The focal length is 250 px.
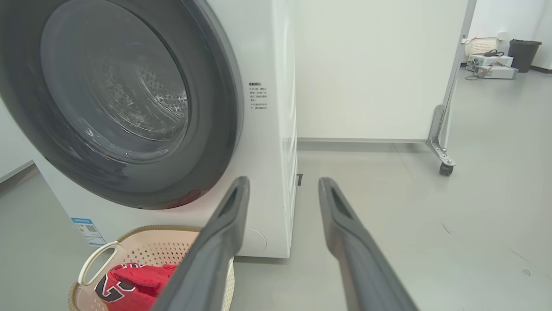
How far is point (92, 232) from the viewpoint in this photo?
0.632m

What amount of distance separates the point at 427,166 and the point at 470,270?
56.0cm

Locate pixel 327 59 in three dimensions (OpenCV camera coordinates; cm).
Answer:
(20.1, -37.7, 102.4)

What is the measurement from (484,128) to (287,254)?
144.5 cm

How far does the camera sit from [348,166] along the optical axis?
3.602ft

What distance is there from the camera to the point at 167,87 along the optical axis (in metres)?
0.447

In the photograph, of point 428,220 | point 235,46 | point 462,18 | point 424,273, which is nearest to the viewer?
point 235,46

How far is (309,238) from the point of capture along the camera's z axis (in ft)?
2.271

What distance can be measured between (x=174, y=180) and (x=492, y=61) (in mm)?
3788

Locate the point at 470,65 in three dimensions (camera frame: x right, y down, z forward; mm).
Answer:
(2375, -1104, 3093)

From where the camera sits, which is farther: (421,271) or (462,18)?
(462,18)

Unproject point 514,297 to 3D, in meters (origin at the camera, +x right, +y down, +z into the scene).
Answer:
(0.520, 0.306, 0.485)

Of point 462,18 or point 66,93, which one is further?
point 462,18

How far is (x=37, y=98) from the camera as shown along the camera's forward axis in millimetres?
432

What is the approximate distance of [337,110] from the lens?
3.644 ft

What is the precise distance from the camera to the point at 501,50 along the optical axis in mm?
3161

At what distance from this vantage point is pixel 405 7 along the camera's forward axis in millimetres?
912

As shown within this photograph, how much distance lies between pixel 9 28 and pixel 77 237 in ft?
2.090

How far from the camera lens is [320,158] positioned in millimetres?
1184

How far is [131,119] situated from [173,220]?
24.1 centimetres

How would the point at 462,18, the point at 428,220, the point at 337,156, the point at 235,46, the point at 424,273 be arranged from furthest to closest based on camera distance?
the point at 337,156 > the point at 462,18 > the point at 428,220 > the point at 424,273 > the point at 235,46

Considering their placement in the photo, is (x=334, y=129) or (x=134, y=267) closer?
(x=134, y=267)

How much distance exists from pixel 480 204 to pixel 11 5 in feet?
3.977
